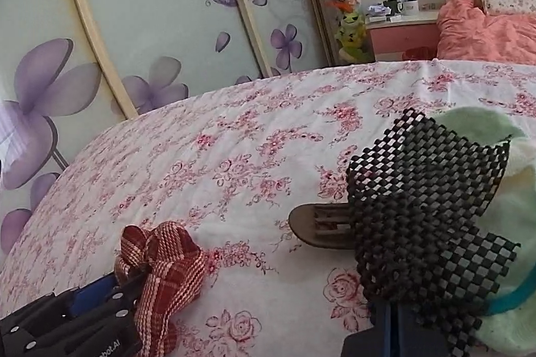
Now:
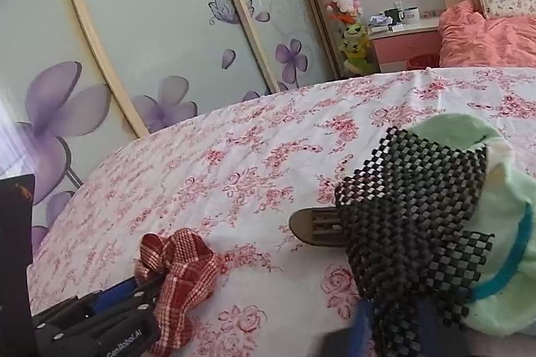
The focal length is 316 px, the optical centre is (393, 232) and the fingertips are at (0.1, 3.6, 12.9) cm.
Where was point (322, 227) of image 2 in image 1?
[325, 226]
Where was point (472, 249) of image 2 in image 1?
[495, 256]
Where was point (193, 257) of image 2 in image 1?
[179, 254]
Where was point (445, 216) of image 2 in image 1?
[469, 217]
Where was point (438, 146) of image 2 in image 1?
[467, 141]
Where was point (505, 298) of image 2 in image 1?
[524, 314]
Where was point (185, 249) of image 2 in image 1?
[170, 246]
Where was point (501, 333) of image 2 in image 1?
[520, 352]
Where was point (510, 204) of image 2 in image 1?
out of view
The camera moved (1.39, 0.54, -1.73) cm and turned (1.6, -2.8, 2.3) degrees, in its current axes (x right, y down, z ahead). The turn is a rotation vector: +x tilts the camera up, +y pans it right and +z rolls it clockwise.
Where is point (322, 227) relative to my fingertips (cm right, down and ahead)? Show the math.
Match in image 1: (325, 226)
Lens distortion: small
With the camera's turn undone = (325, 226) rotated by (-1.6, 2.8, -2.3) degrees = (341, 237)
Parallax in x = 341 - 322 = 19 px
Pixels from centre = 341 - 393 = -52 px
Depth = (focal length * move right - pixels from centre * move ahead) / parallax = (316 * 1.39 - (-52) * (-1.73)) / 19 = (439.24 - 89.96) / 19 = 349.28 / 19 = 18.4 cm
Right of the camera = (x - centre x) * depth / focal length = (322 - 393) * 18.4 / 316 = -4.1 cm
Down from the camera = (y - centre y) * depth / focal length = (227 - 232) * 18.4 / 316 = -0.3 cm
From the fingertips = (right, down, depth) - fingertips = (-4.1, -0.3, 18.4) - (0.1, 3.6, 12.9) = (-4.2, -3.9, 5.5) cm
Would closing now pinch that exact spot? no
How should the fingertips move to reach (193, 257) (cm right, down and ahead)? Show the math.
Match in image 1: (179, 254)
Lens distortion: too large to triangulate
Depth by eye: about 17.7 cm
Right of the camera: about -13.1 cm
Down from the camera: about 1.6 cm
From the fingertips = (right, down, depth) - fingertips = (-13.1, 1.6, 17.7) - (0.1, 3.6, 12.9) = (-13.2, -2.0, 4.8) cm
Would closing now pinch that exact spot? no
